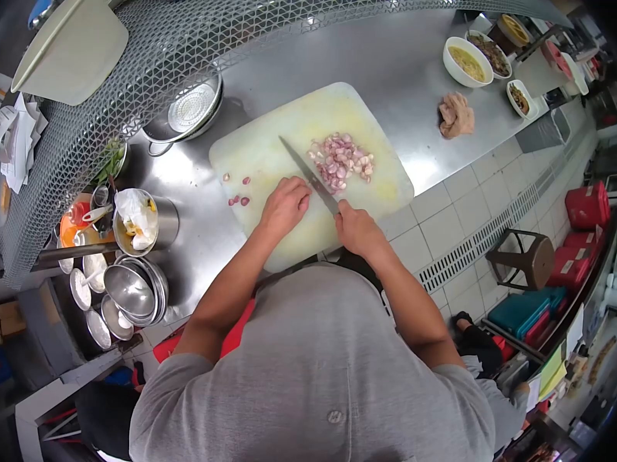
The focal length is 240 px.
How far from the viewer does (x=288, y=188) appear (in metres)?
0.45

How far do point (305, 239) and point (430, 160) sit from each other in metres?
0.37

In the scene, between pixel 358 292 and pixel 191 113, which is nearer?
pixel 358 292

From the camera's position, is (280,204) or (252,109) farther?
(252,109)

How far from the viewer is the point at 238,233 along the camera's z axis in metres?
0.54

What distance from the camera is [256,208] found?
19.85 inches

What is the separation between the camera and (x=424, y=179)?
528 millimetres

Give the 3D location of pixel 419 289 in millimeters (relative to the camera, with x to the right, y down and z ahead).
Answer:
(189, 99, 364)

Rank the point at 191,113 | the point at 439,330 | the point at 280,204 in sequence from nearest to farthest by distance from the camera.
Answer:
the point at 439,330, the point at 280,204, the point at 191,113

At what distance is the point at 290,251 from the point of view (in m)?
0.51

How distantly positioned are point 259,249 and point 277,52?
0.54 metres

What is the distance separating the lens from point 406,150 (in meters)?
0.54

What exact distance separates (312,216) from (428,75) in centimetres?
54.5

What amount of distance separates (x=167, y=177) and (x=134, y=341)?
155.2cm

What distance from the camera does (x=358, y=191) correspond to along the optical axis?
50.6 cm

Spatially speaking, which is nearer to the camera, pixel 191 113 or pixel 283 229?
pixel 283 229

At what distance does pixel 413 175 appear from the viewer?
0.53 meters

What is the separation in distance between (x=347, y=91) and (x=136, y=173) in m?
0.61

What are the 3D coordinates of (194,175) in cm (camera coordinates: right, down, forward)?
(-28.9, -14.1, 54.4)

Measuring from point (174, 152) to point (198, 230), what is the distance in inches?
9.23

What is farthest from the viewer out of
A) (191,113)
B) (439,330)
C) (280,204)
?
(191,113)

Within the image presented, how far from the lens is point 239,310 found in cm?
37.6

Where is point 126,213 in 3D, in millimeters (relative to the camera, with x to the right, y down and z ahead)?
(-425, -40, 437)
